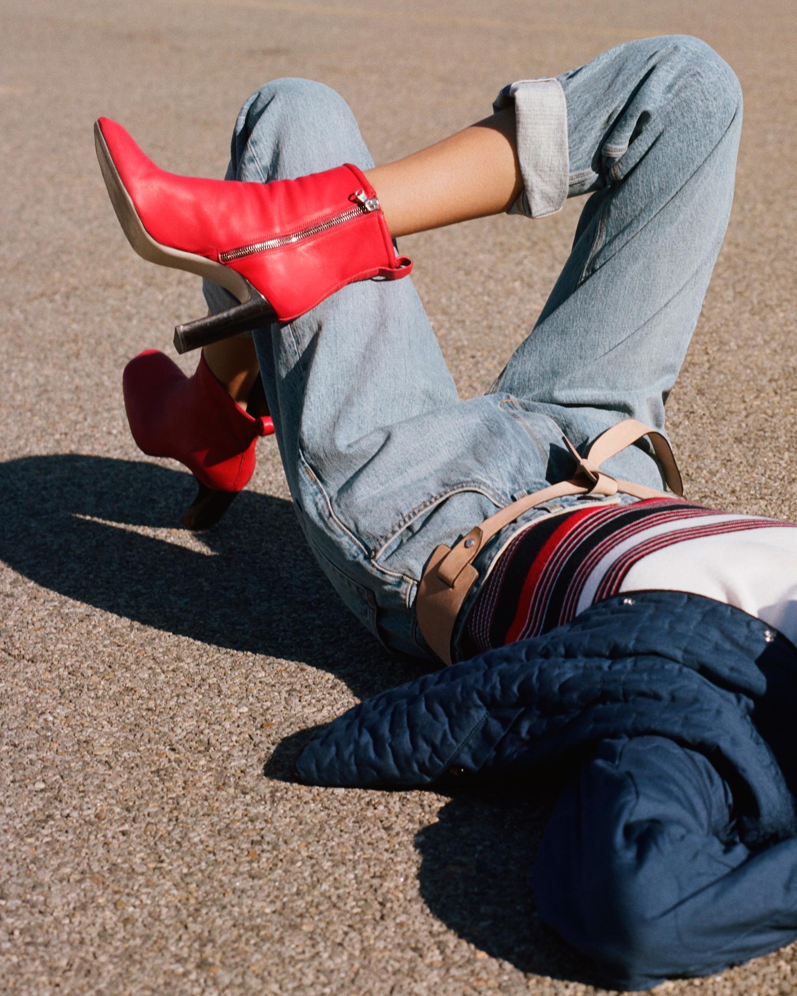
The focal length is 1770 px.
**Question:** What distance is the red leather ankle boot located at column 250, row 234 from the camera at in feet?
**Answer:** Somewhere near 4.6 feet.

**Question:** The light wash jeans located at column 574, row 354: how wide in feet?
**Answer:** Approximately 1.5 feet.

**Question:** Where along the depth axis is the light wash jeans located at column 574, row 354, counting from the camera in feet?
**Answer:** Close to 5.0 feet.

